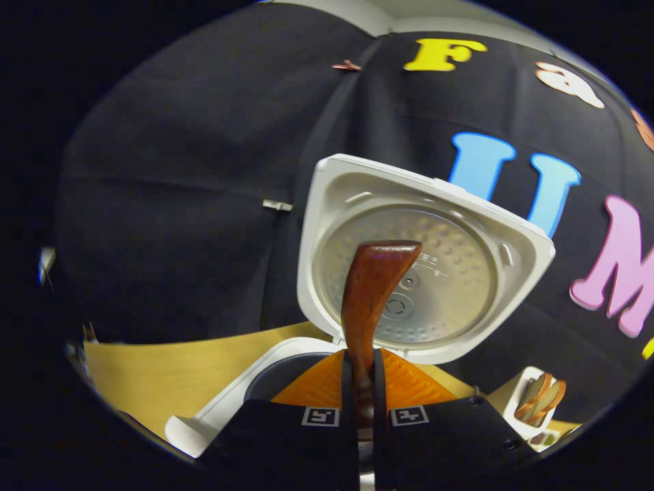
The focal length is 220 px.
Question: Which is more close to camera, the surface at (212, 312) or the surface at (375, 279)?
A: the surface at (212, 312)
B: the surface at (375, 279)
Answer: B: the surface at (375, 279)

Question: What depth does the camera see the surface at (221, 371) at?
A: 299 mm
B: 136 mm
C: 202 mm
Answer: A: 299 mm

Question: Ranking the surface at (283, 405) and the surface at (216, 189) by distance from the camera, which comes out farther?
A: the surface at (283, 405)
B: the surface at (216, 189)
Answer: B: the surface at (216, 189)

Question: the depth at the surface at (543, 216)?
A: 138 mm
B: 299 mm
C: 63 mm
Answer: B: 299 mm

Question: Along the viewing direction, how far away is the surface at (546, 215)?
A: 165 mm
B: 293 mm
Answer: B: 293 mm

Question: Let me check the distance from the surface at (212, 312) to the surface at (283, 405).
A: 1525 mm
B: 666 mm
C: 440 mm
D: 1008 mm
Answer: D: 1008 mm

Question: How far is it from the surface at (216, 189) over to the surface at (375, 279)?
A: 174 mm
B: 528 mm
C: 303 mm
D: 922 mm
Answer: D: 922 mm

